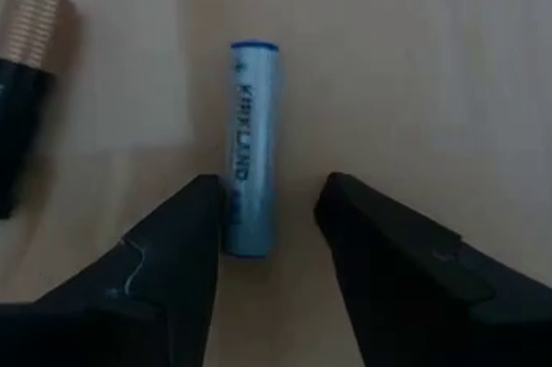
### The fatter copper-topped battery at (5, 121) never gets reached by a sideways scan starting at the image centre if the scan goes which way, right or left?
Right

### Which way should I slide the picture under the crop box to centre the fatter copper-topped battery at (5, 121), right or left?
Right

